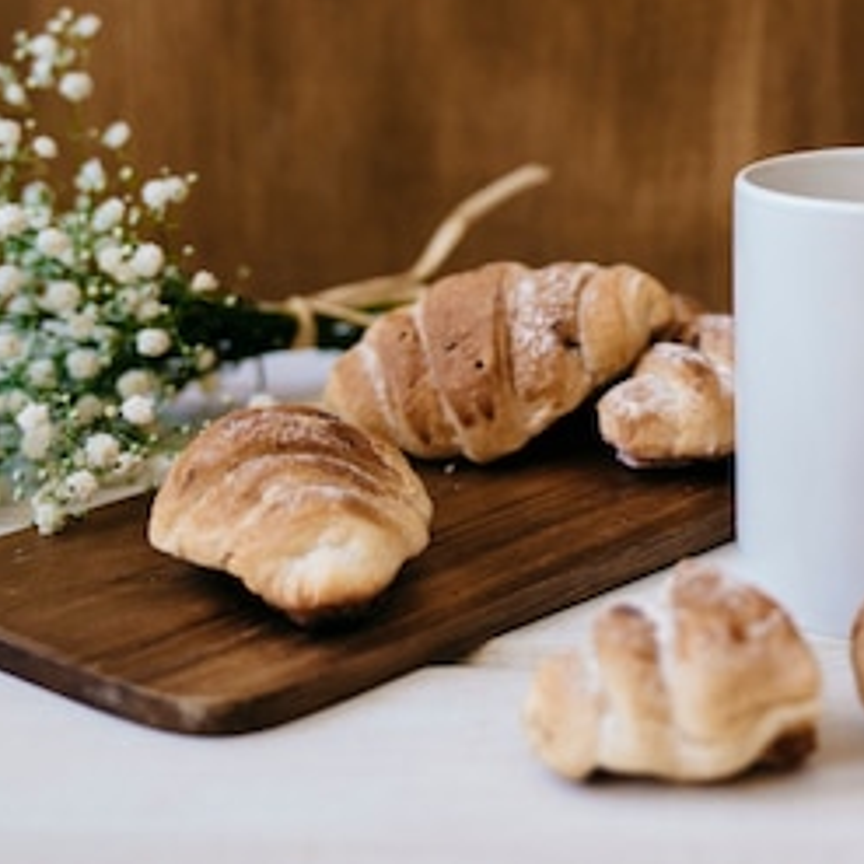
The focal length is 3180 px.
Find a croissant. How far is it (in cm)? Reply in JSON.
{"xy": [494, 355], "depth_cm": 82.8}
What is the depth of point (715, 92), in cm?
104.0
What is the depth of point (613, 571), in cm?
75.7
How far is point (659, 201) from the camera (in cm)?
105.1
